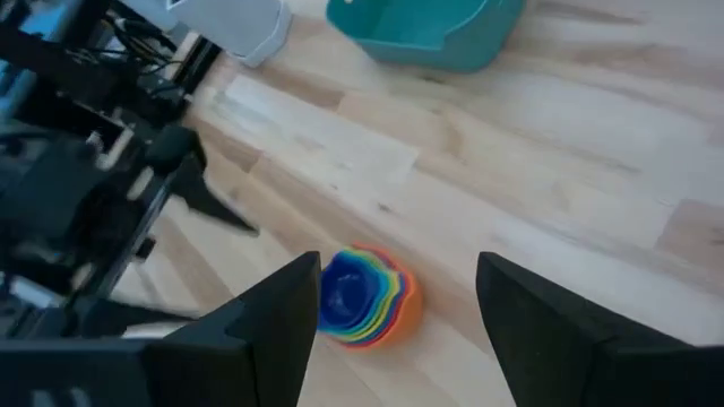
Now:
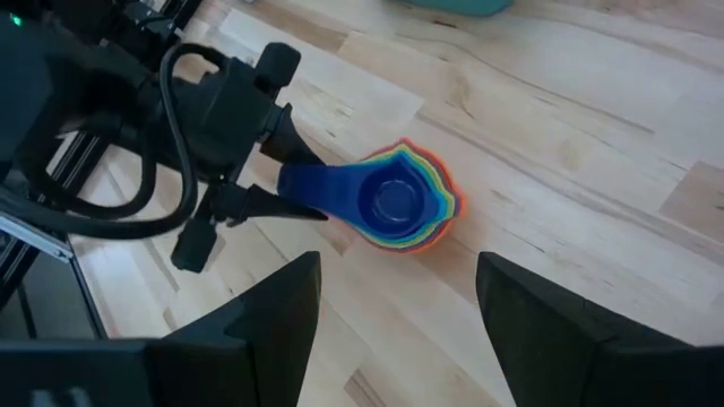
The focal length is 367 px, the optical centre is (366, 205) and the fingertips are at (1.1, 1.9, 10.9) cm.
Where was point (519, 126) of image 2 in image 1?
[511, 171]
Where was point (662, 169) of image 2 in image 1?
[650, 206]
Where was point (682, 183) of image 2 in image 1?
[672, 220]
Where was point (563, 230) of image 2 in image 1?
[561, 270]
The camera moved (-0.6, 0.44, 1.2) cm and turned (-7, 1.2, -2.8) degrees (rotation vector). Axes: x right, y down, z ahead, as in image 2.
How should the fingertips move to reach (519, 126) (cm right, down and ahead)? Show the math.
Match in image 1: (511, 171)
Lens distortion: small
Corrected for the turn = (511, 171) rotated by (7, -1.2, 2.8) degrees = (507, 133)
Shift in x = 507 - 519 = -12 px
Pixels from centre = 507 - 366 = 141 px
Depth = (focal length * move right - pixels from centre * move ahead) / shift = (367 * (-0.6) - 141 * 1.2) / (-12) = (-220.2 - 169.2) / (-12) = -389.4 / (-12) = 32.4 cm
Right of the camera ≈ 13.7 cm
Down from the camera ≈ -7.1 cm
From the fingertips = (right, down, depth) - fingertips = (13.7, -7.1, 32.4) - (1.1, 1.9, 10.9) = (12.6, -9.0, 21.5) cm
Would the fingertips close on that exact spot? no
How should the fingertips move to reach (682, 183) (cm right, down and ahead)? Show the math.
Match in image 1: (672, 220)
Lens distortion: small
Corrected for the turn = (672, 220) rotated by (7, -1.2, 2.8) degrees = (659, 190)
Shift in x = 659 - 682 = -23 px
Pixels from centre = 659 - 366 = 293 px
Depth = (focal length * move right - pixels from centre * move ahead) / shift = (367 * (-0.6) - 293 * 1.2) / (-23) = (-220.2 - 351.6) / (-23) = -571.8 / (-23) = 24.9 cm
Right of the camera ≈ 21.8 cm
Down from the camera ≈ -1.5 cm
From the fingertips = (right, down, depth) - fingertips = (21.8, -1.5, 24.9) - (1.1, 1.9, 10.9) = (20.7, -3.4, 14.0) cm
Would the fingertips close on that exact spot? no
